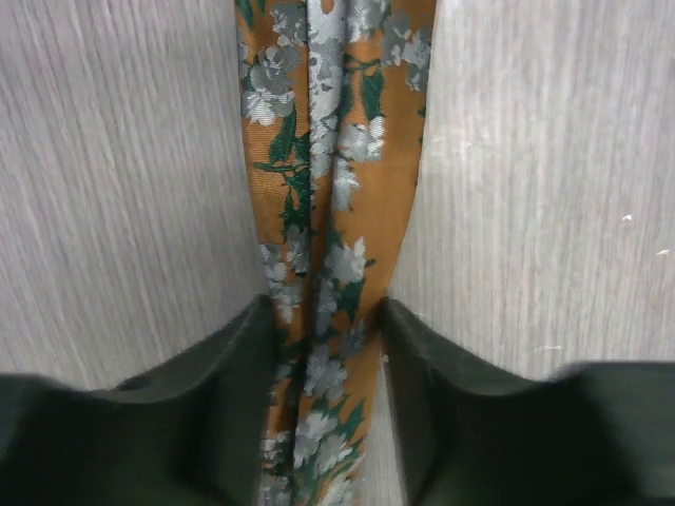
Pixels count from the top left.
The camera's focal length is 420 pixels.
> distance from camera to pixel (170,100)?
0.134 m
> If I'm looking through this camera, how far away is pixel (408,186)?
0.127 m
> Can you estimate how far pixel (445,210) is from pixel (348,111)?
0.051 m
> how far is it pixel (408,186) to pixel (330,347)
0.057 m
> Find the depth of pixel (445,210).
0.141 m
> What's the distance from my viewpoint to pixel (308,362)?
0.138 m
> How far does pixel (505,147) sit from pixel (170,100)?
0.110 m
